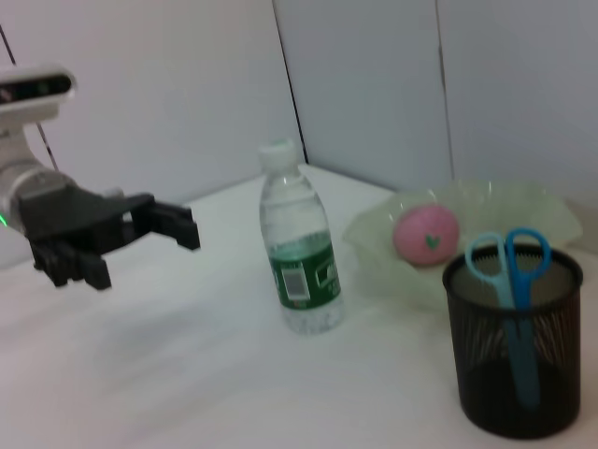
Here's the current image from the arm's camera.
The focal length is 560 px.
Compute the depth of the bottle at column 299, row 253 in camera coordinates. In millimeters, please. 488 mm
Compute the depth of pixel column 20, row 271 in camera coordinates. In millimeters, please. 816 mm
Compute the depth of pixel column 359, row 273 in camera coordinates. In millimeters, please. 615 mm
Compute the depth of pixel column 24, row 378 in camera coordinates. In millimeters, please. 553 mm
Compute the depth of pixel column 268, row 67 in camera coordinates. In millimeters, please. 970 mm
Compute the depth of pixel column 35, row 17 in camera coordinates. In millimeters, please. 781 mm
